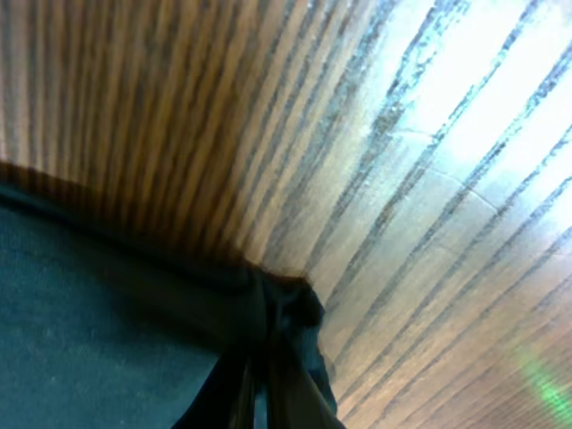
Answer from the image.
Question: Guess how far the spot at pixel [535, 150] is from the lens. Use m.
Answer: 0.076 metres

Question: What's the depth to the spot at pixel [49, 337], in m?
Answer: 0.092 metres

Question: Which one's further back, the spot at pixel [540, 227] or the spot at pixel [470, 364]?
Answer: the spot at pixel [470, 364]

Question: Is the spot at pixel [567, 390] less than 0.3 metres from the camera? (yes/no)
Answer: yes

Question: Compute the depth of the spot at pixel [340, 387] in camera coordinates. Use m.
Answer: 0.126 metres

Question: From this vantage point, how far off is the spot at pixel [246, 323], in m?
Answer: 0.090 metres

